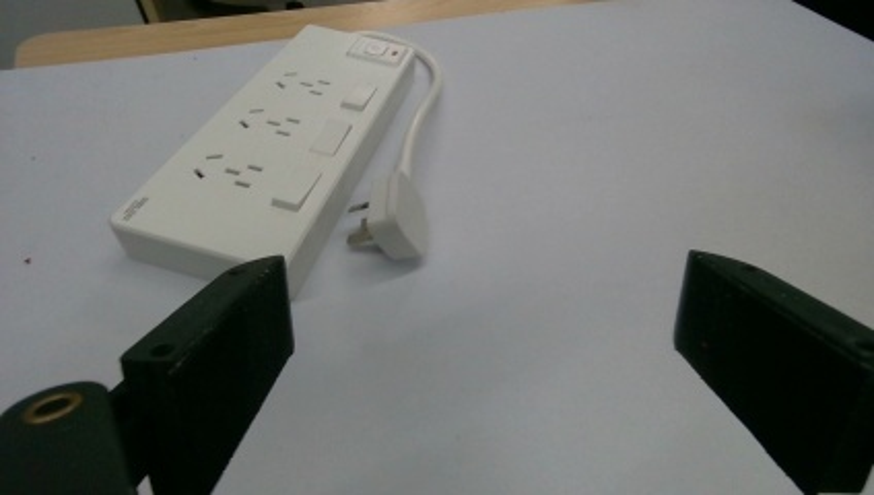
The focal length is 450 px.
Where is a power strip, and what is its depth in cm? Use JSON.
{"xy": [244, 201], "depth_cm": 21.5}
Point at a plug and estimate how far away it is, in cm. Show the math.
Location: (392, 229)
Edge pixels: (387, 176), (387, 254)
Size in the image = 254 − 176 = 78 px
Physical size ≈ 3.8 cm
Distance from the camera = focal length × physical size ÷ size in the image = 450 × 3.8 ÷ 78 = 21.9 cm
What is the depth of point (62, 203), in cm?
23.4
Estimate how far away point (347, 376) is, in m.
0.19
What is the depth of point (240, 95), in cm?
26.9
